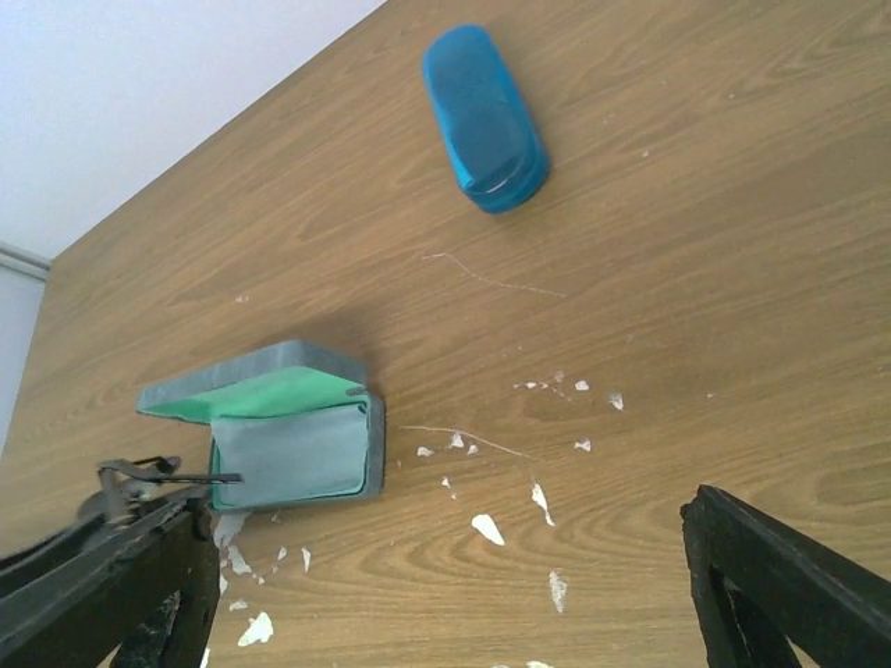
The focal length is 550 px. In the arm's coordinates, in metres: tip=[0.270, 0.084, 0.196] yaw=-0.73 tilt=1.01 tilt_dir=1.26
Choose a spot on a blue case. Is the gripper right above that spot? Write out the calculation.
Blue case: at (490, 135)
Spot straight below the gripper: (682, 558)
Error right in the picture ≈ -0.060 m
Error up in the picture ≈ 0.239 m
Picture right, in the arm's axes = (cos(yaw), sin(yaw)) = (cos(-0.73), sin(-0.73)) = (0.745, -0.667)
Picture up, in the arm's axes = (-sin(yaw), cos(yaw)) = (0.667, 0.745)
Move = error right · picture right + error up · picture up = -0.060 · (0.745, -0.667) + 0.239 · (0.667, 0.745) = (0.115, 0.218) m
Goal = tip + move = (0.270, 0.084) + (0.115, 0.218) = (0.385, 0.302) m
Distance to move = √(0.115² + 0.218²) = 0.246 m
Lined up (within 0.02 m)? 0.246 ≥ 0.02, so no
